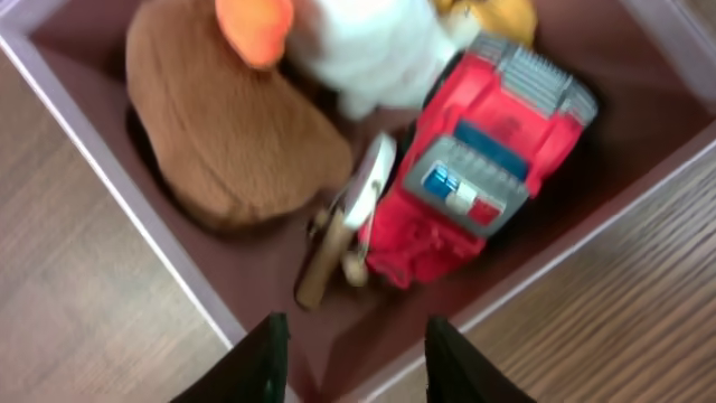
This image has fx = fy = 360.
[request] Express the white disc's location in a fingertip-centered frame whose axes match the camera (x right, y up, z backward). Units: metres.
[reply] 0.006, 0.041, -0.068
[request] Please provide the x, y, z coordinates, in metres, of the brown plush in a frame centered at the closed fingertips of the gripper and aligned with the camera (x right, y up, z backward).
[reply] -0.048, 0.054, -0.038
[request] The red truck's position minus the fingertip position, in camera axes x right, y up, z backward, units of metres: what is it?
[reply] 0.044, 0.045, -0.030
